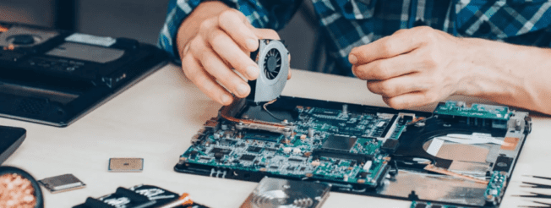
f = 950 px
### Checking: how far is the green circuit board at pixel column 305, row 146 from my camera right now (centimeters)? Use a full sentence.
The camera is separated from the green circuit board at pixel column 305, row 146 by 87.7 centimeters.

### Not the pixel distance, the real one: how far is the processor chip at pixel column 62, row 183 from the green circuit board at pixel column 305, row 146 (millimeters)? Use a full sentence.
Measured point to point, the processor chip at pixel column 62, row 183 and the green circuit board at pixel column 305, row 146 are 222 millimeters apart.

